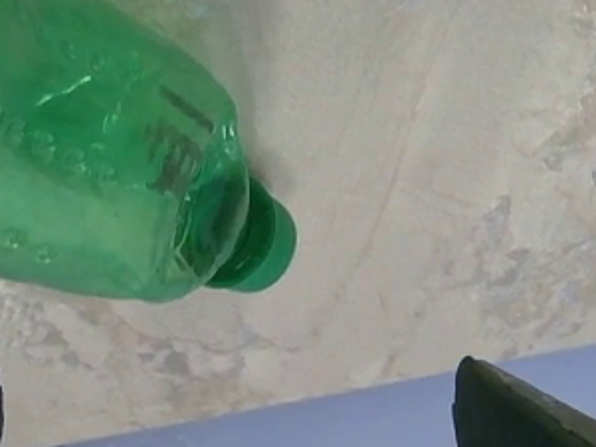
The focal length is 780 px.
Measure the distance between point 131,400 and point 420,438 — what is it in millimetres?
162

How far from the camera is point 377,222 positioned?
26.5 centimetres

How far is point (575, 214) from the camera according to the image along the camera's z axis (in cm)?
29.3

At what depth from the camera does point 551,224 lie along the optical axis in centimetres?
29.4

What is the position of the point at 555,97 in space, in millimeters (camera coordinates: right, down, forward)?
(76, -37, 240)

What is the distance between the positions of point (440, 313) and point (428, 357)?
38mm

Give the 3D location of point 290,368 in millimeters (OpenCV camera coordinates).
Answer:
(-4, 62, 330)

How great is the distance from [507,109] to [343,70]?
0.059m

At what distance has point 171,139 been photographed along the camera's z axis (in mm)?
150

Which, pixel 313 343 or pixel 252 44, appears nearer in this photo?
pixel 252 44

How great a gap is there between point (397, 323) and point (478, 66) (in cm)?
13.1

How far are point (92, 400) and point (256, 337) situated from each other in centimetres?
7.3

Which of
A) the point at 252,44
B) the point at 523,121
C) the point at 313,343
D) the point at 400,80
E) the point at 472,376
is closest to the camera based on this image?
the point at 472,376

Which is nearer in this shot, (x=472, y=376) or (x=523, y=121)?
(x=472, y=376)

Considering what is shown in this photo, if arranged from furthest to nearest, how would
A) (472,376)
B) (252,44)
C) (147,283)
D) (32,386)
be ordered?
(32,386) > (252,44) > (147,283) > (472,376)

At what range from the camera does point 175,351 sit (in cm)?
29.5

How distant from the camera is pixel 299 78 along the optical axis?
0.207 metres

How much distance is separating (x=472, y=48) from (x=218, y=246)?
0.089m

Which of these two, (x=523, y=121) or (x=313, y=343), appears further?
(x=313, y=343)

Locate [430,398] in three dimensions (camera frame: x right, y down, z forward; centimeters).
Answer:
(7.0, 9.3, 41.4)

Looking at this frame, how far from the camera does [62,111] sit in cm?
12.8

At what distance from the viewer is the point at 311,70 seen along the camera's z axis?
0.206 metres

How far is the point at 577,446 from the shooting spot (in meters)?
0.098
